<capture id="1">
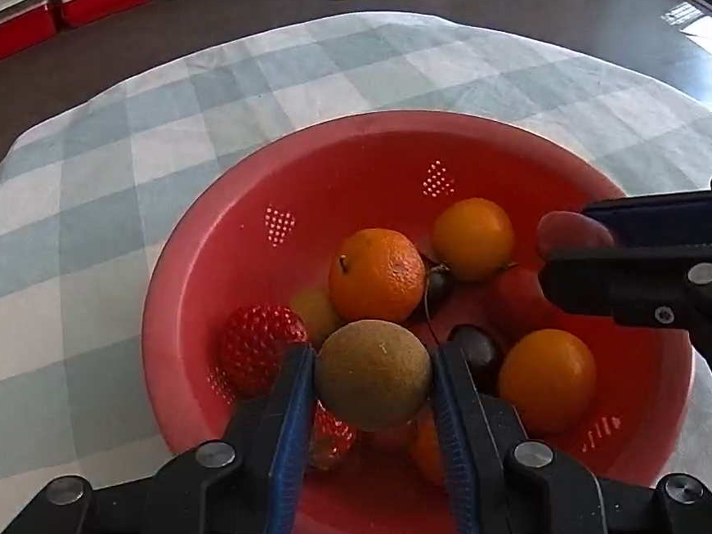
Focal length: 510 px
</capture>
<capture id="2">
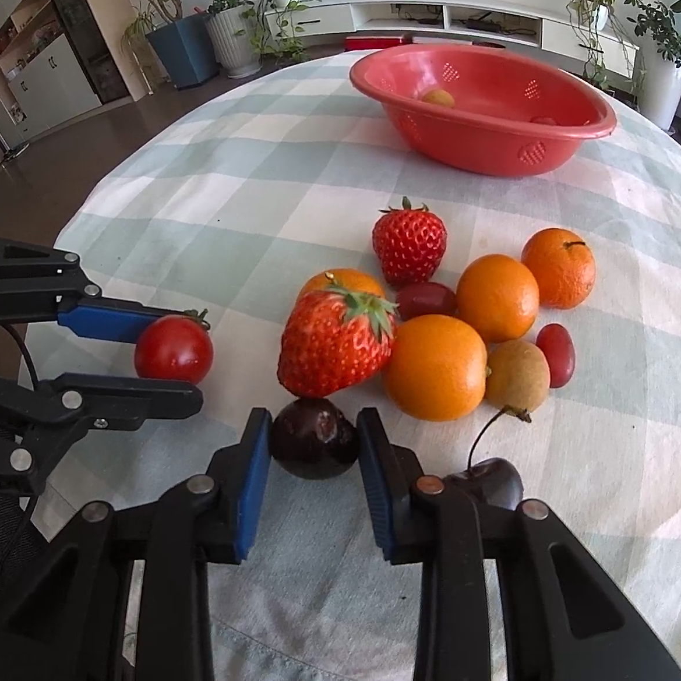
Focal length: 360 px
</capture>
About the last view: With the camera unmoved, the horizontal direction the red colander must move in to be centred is left.
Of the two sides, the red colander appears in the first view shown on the left.
